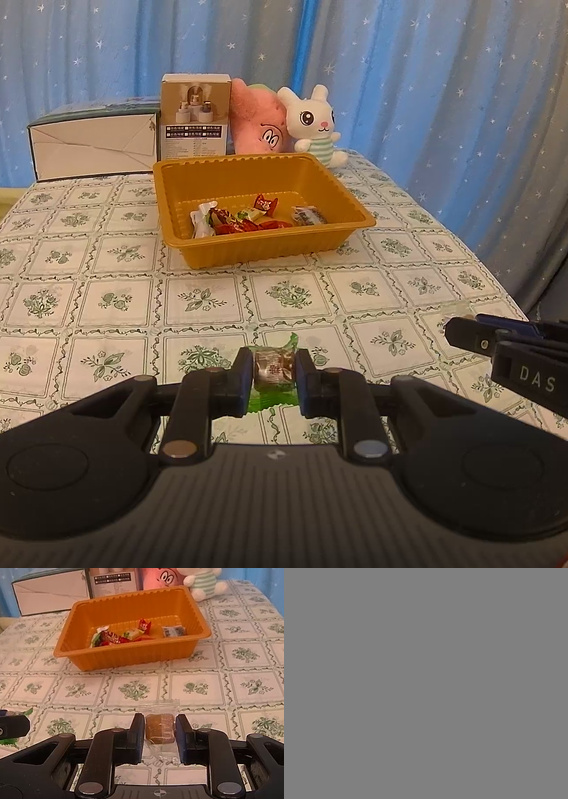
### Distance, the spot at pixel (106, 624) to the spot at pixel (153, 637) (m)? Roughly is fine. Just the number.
0.13

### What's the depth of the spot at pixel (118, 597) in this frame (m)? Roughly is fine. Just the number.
0.52

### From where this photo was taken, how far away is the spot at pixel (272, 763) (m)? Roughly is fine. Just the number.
0.06

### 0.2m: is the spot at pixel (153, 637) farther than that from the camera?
Yep.

